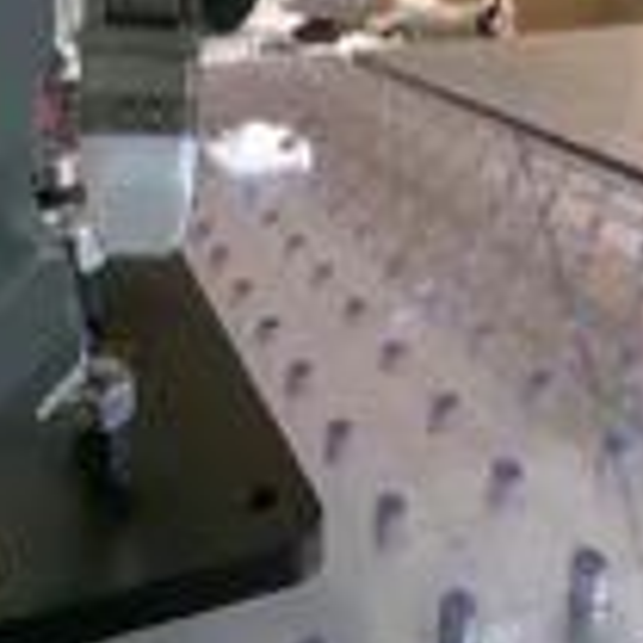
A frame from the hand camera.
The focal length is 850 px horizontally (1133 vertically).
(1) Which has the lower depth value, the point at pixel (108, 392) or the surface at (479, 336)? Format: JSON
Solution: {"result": "point at pixel (108, 392)"}
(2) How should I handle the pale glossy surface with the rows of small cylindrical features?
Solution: Move slowly and keep hard edges off it so the glossy surface doesn't get scratched.
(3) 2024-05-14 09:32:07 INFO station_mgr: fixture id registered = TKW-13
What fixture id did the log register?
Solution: TKW-13
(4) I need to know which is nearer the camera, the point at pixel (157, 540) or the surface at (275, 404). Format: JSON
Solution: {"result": "point at pixel (157, 540)"}
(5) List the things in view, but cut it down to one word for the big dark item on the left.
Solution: Plate
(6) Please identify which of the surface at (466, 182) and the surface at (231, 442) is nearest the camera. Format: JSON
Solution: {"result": "surface at (231, 442)"}
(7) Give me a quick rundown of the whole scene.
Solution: A black plate with rounded corners and some grey and silver hardware fill the left side. Next to it is a pale, glossy surface with rows of small purplish-grey cylindrical features, either pegs or deep holes. The background is blurry clutter, with a flat panel at upper right.
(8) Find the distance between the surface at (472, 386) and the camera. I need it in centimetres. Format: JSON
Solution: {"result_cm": 20}
